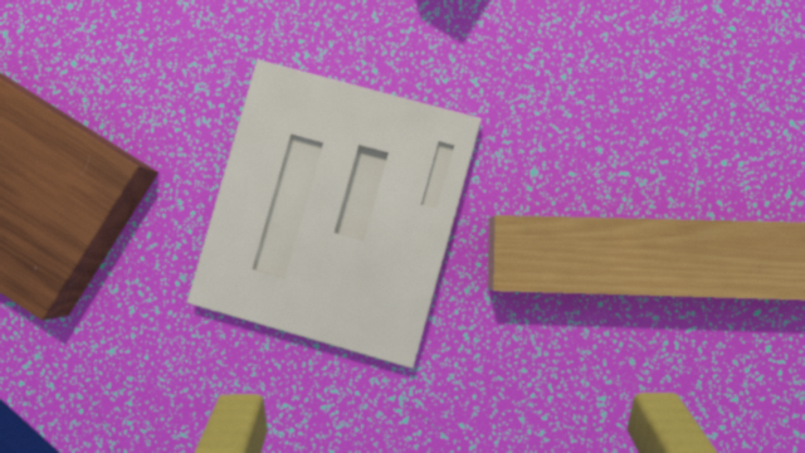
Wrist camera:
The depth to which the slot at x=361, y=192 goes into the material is 0.5 centimeters.
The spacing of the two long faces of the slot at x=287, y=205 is 1.6 centimeters.
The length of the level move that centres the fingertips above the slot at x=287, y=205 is 8.8 centimeters.
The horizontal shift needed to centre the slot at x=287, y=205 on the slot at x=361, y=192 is 3.5 centimeters.
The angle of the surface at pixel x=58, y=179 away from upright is 90°.
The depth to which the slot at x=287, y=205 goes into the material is 0.4 centimeters.
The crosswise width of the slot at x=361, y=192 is 1.5 centimeters.
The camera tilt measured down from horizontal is 87°.
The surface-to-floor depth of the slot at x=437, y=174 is 0.3 centimeters.
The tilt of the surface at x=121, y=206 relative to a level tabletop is 89°.
